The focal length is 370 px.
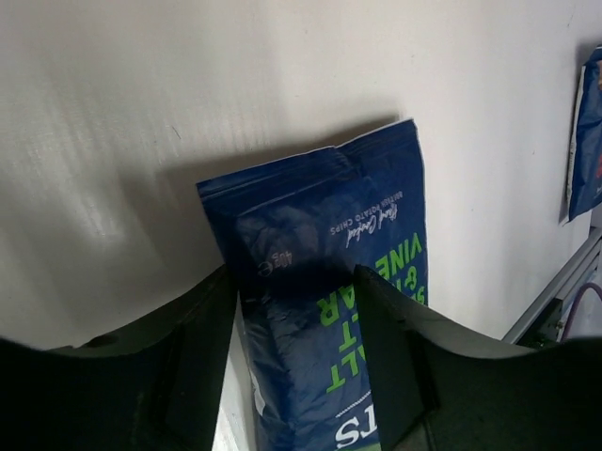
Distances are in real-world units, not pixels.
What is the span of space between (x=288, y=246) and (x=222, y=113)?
57 mm

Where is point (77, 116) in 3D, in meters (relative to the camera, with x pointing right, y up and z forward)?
(-0.068, 0.034, 0.109)

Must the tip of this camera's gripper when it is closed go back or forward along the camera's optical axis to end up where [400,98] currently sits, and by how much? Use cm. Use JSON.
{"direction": "forward", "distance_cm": 5.6}

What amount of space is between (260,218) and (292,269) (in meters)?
0.023

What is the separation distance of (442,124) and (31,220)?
0.225 m

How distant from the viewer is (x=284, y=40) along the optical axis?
150 millimetres

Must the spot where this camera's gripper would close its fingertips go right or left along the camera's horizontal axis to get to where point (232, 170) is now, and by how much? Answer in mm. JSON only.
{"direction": "left", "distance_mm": 26}

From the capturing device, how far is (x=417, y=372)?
0.248 ft

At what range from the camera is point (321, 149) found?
15.0 cm

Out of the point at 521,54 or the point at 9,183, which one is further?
the point at 521,54

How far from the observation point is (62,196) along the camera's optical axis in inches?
4.35

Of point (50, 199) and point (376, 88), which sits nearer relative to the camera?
point (50, 199)

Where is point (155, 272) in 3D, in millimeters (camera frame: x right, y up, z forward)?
(-54, -16, 133)

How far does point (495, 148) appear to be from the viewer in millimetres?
293

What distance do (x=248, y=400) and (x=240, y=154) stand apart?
0.114m

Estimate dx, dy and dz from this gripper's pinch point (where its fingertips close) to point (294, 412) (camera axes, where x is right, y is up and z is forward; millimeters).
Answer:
(-1, -56, 1)

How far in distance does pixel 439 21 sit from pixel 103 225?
0.214m

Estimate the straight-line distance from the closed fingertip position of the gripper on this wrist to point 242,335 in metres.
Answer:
0.040

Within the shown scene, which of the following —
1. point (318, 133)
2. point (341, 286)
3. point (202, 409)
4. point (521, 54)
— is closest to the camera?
point (202, 409)

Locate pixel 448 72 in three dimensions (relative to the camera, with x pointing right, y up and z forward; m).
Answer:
(0.092, 0.099, 0.230)

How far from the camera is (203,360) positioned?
0.330ft

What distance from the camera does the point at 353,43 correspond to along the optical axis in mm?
174

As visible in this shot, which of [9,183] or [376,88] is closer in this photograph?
[9,183]

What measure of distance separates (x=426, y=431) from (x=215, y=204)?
0.275 feet

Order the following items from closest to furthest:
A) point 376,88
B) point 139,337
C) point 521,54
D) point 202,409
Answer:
1. point 139,337
2. point 202,409
3. point 376,88
4. point 521,54

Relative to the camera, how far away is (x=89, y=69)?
109mm

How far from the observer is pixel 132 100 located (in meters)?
0.118
